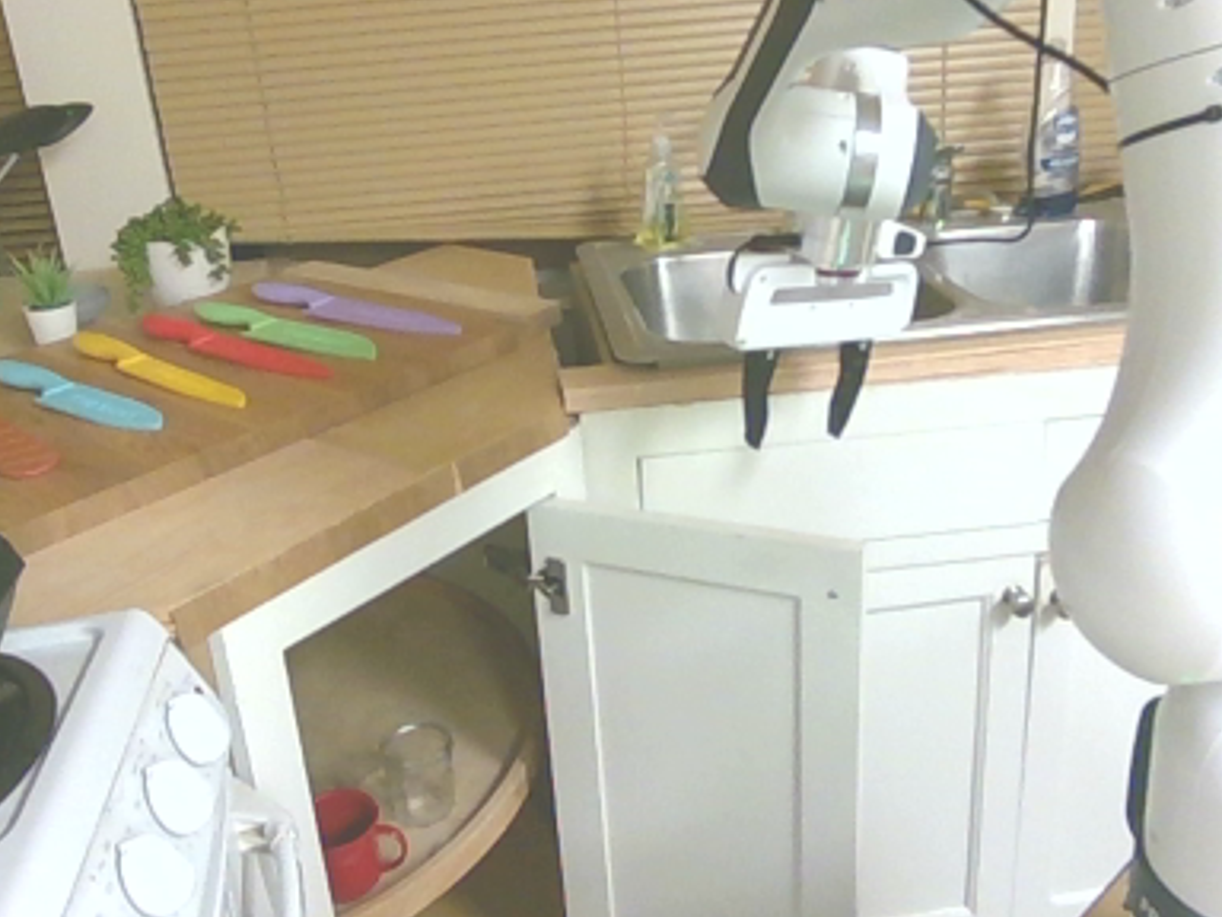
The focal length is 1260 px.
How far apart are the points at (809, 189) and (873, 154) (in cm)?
5.3
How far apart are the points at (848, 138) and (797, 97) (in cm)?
5.1
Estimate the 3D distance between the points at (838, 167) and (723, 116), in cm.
9.5
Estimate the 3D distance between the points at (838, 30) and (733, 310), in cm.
31.0
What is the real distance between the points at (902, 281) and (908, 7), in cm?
40.5
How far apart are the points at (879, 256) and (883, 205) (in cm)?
12.7
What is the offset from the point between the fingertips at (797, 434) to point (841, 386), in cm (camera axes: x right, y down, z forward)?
4.1, -4.4, -0.1
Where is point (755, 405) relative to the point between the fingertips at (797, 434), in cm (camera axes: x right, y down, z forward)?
-4.3, -2.6, -3.9
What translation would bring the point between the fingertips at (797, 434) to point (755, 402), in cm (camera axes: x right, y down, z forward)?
-4.3, -2.9, -4.0
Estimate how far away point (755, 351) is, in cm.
109.4
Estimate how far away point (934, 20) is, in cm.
75.7
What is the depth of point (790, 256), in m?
1.07
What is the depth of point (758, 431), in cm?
112.9
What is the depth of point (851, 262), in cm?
105.9
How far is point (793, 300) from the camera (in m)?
1.08
